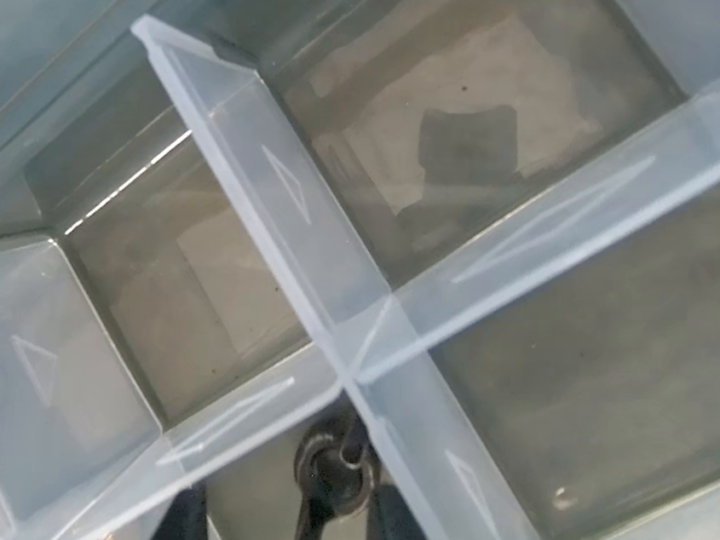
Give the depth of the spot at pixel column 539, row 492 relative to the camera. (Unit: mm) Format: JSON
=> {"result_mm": 144}
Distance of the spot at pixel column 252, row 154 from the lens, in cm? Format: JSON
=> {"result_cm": 10}
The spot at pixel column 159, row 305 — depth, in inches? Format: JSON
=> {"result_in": 6}
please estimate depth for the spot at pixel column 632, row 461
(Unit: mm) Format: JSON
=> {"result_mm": 139}
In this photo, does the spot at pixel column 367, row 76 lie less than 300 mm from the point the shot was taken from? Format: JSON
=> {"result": true}
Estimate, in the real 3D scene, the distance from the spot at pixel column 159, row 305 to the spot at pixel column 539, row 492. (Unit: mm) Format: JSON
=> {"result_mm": 102}
